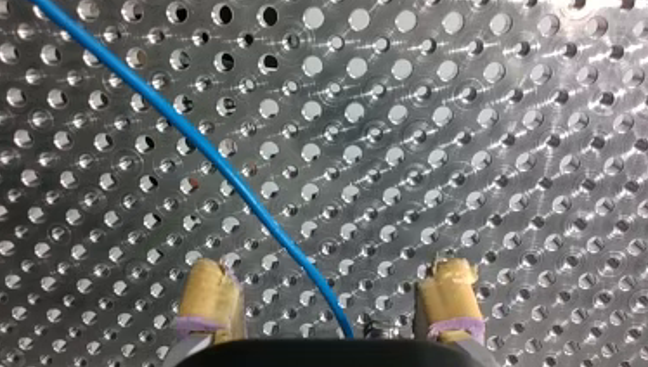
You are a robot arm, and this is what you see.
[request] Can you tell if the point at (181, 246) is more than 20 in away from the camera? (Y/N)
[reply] N
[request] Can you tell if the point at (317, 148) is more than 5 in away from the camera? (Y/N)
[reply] Y
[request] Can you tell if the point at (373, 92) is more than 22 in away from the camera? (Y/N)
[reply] N
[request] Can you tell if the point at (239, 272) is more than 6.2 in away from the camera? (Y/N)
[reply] Y
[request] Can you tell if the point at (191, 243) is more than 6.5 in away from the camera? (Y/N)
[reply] Y
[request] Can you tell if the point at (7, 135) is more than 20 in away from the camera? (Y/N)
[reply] N
